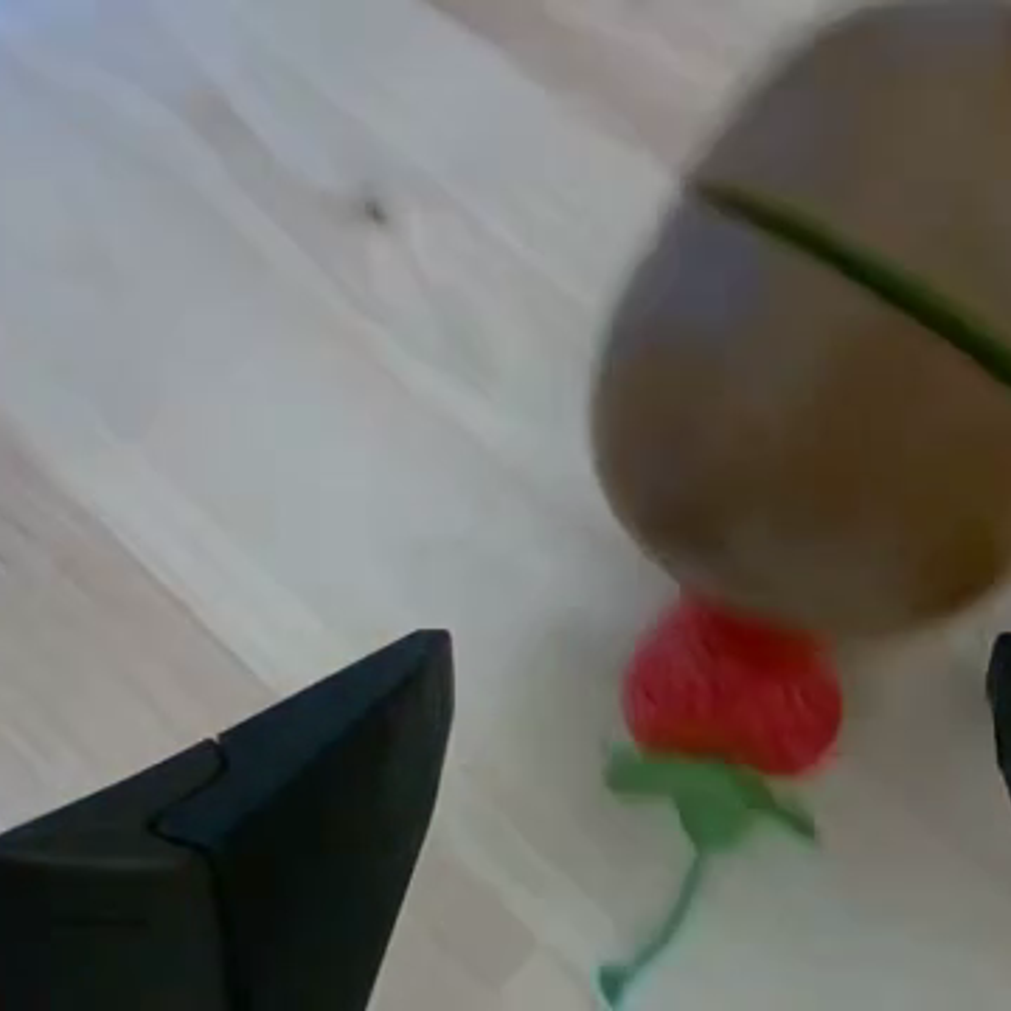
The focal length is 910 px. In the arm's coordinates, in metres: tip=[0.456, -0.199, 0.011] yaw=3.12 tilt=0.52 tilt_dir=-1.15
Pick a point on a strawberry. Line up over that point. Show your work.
Strawberry: at (731, 692)
Where the gripper would land: (726, 672)
Offset right in the image ≈ 0.000 m
Offset up in the image ≈ -0.003 m
Image right, in the arm's axes = (cos(yaw), sin(yaw)) = (cos(3.12), sin(3.12)) = (-1.000, 0.022)
Image up, in the arm's axes = (-sin(yaw), cos(yaw)) = (-0.022, -1.000)
Move = offset right × image right + offset up × image up = 0.000 × (-1.000, 0.022) + (-0.003) × (-0.022, -1.000) = (0.000, 0.003) m
Target = tip + move = (0.456, -0.199) + (0.000, 0.003) = (0.456, -0.196) m
Distance to move = √(0.000² + 0.003²) = 0.003 m
Already lined up (within 0.02 m)? 0.003 < 0.02, so yes
